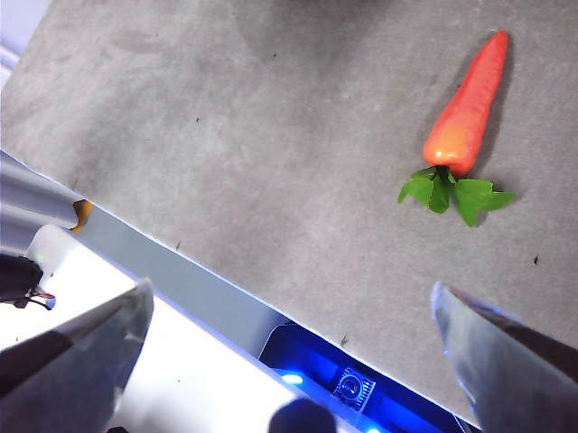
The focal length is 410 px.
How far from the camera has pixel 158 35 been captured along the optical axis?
0.595 meters

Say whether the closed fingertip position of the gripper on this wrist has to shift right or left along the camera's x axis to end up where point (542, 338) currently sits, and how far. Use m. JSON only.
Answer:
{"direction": "right", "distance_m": 0.058}

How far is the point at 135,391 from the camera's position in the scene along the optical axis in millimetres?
430

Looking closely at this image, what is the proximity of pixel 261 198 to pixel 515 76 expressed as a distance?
0.263 metres

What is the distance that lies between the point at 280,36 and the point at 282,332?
79.7cm

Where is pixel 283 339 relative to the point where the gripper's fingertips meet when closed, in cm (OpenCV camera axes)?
(-3.5, 30.5, 94.7)

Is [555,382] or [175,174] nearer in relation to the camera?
[555,382]

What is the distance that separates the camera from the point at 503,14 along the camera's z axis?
0.379 metres

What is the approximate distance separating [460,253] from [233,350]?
0.228m

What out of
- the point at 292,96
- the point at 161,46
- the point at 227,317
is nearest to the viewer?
the point at 292,96

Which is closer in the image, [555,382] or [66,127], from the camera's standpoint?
[555,382]

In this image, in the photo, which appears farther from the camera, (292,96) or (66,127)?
(66,127)

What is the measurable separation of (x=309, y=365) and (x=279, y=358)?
8.8 cm

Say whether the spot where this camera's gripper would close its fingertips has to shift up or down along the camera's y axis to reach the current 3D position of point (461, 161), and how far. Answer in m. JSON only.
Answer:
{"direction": "up", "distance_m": 0.069}

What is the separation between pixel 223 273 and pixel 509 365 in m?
0.357

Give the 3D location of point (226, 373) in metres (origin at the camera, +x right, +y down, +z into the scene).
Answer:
(-0.067, 0.152, 0.393)

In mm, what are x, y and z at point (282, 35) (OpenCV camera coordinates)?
(-17, -217, 492)

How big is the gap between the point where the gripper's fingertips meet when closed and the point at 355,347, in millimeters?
238

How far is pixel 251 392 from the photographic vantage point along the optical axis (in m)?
0.376

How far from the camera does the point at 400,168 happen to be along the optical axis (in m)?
0.379

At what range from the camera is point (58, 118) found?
646 millimetres

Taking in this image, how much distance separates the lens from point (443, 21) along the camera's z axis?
0.404 m

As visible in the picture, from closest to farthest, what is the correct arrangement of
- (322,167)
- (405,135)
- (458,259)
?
(458,259)
(405,135)
(322,167)

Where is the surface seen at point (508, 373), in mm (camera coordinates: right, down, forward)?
(50, 37, 97)

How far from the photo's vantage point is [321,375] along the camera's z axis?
100.8cm

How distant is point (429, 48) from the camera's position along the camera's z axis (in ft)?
1.320

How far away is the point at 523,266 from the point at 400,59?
0.231 m
